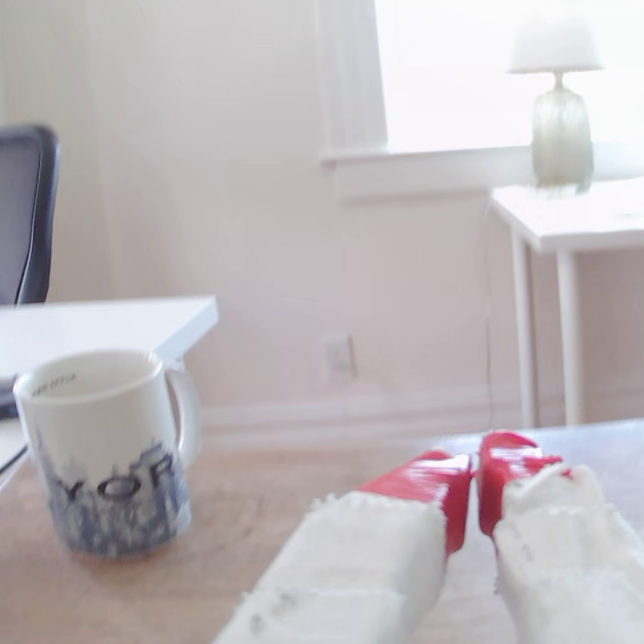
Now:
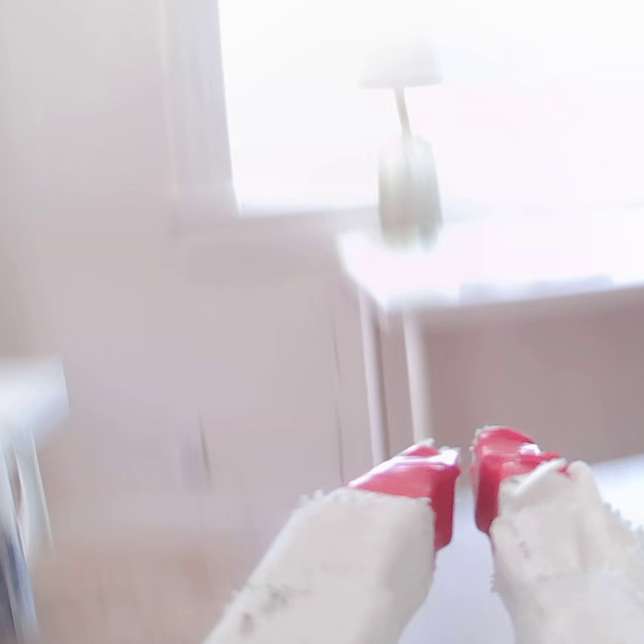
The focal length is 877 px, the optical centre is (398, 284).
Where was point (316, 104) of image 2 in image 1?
[473, 64]
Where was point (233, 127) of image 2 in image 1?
[390, 87]
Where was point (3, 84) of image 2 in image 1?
[150, 45]
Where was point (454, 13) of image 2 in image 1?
out of view
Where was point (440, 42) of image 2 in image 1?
[593, 4]
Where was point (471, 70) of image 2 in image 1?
[624, 32]
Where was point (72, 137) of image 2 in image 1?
[225, 97]
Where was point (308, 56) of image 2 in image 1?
[463, 16]
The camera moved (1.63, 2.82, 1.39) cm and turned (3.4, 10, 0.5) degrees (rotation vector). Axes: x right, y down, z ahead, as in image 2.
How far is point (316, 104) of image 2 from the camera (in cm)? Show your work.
Match in image 1: (473, 64)
Lens distortion: too large to triangulate
Depth ≈ 232.7 cm
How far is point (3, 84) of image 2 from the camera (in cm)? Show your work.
Match in image 1: (150, 45)
Lens distortion: too large to triangulate
Depth ≈ 217.6 cm
